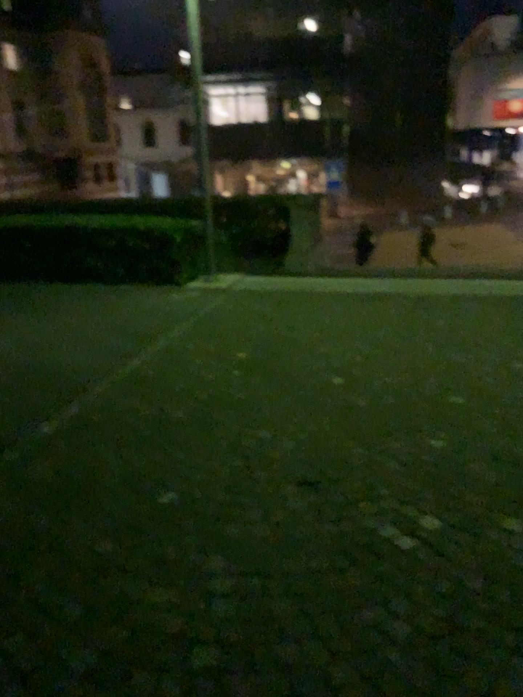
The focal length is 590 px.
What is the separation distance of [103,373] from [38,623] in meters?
2.31

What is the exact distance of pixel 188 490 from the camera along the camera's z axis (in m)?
2.65

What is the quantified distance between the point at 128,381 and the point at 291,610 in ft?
7.64

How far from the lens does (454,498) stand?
8.29 ft

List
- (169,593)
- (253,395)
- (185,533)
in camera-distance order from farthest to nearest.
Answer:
(253,395), (185,533), (169,593)

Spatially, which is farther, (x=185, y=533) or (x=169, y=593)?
(x=185, y=533)

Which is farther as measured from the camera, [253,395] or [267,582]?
[253,395]

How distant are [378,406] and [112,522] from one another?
1717mm

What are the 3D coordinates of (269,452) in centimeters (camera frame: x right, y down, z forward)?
(5, 56, 298)

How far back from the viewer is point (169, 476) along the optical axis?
9.08 feet

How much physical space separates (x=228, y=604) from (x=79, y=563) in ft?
2.03

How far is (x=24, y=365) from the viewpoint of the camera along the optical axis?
4312 millimetres

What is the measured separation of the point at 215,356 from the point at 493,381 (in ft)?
6.29

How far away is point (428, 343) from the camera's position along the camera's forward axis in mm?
4590

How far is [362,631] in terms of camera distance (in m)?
1.82

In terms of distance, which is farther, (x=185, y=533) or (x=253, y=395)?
(x=253, y=395)

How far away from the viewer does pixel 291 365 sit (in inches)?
165

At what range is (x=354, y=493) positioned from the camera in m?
2.59

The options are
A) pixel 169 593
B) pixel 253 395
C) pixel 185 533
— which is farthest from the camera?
pixel 253 395

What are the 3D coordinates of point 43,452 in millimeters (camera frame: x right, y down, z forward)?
(-1120, 575, 3055)

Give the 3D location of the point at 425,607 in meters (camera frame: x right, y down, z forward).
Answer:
(0.54, 0.87, 1.93)

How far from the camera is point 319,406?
11.5 feet

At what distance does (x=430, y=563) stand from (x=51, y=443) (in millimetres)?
2006
